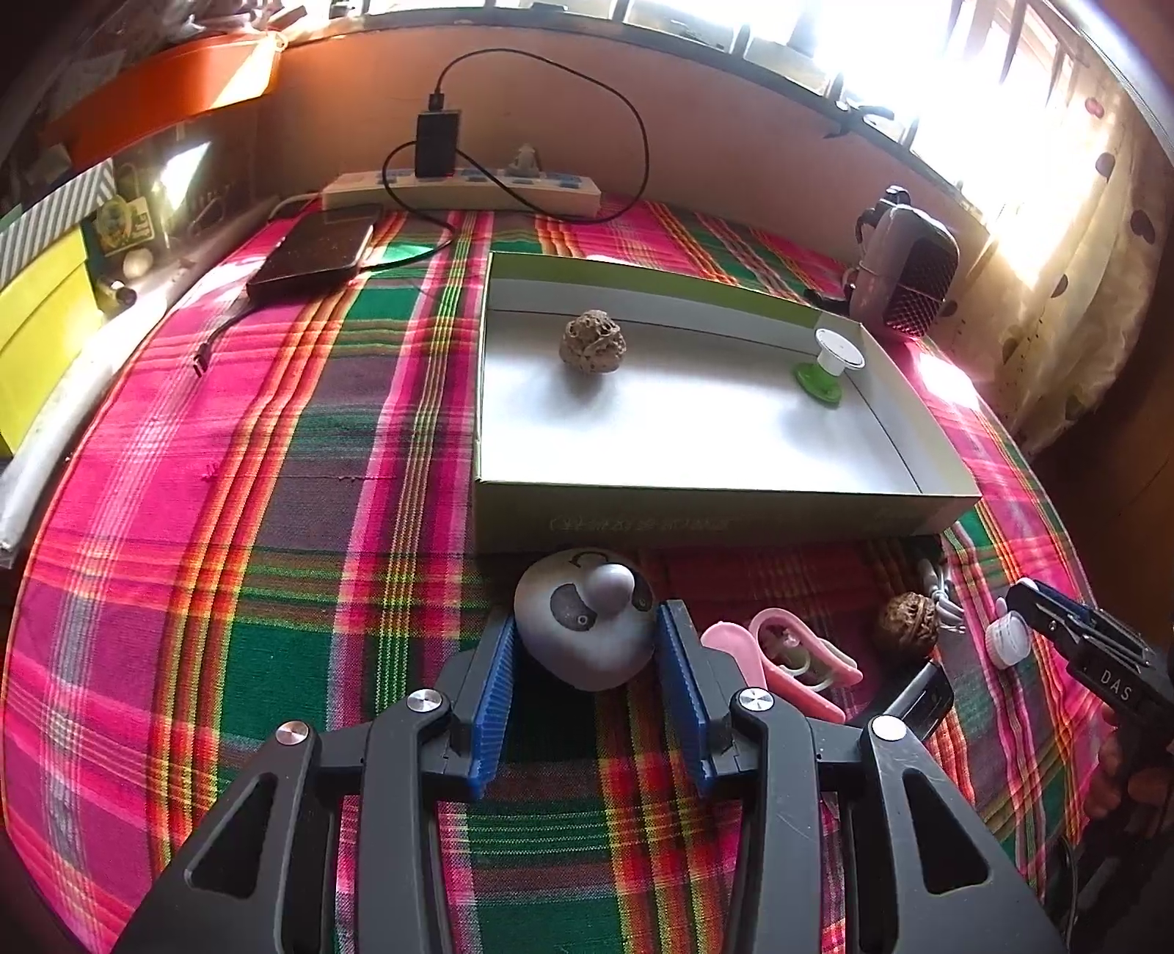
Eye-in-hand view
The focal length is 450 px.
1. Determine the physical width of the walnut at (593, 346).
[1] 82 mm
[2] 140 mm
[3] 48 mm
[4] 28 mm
[4]
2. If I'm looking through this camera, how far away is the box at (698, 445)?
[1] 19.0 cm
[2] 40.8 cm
[1]
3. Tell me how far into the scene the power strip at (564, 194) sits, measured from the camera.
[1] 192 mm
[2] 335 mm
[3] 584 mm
[2]
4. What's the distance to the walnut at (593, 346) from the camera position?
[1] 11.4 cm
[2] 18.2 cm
[2]
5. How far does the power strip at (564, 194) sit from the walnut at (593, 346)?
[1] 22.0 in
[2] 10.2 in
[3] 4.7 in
[2]
